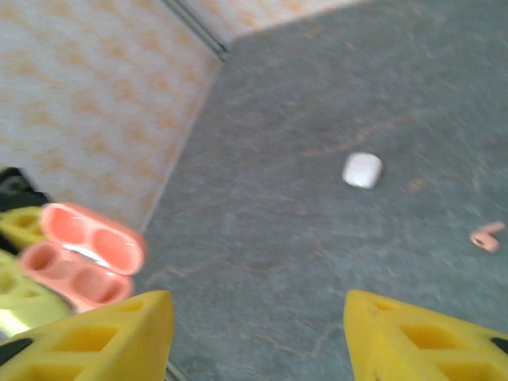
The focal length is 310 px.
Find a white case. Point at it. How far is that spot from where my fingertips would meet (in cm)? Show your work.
Where the fingertips would meet: pixel (258, 304), depth ≈ 9.3 cm
White case: pixel (363, 170), depth ≈ 40.4 cm
Forward = object depth - fingertip depth = 40.4 - 9.3 = 31.1 cm
Right of the fingertips ≈ 13.8 cm
Down from the fingertips ≈ -5.8 cm
Distance = √(forward² + right² + down²) = √(31.1² + 13.8² + (-5.8)²) = 34.5 cm
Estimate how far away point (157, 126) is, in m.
0.799
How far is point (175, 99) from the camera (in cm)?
82.2
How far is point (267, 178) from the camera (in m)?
0.536
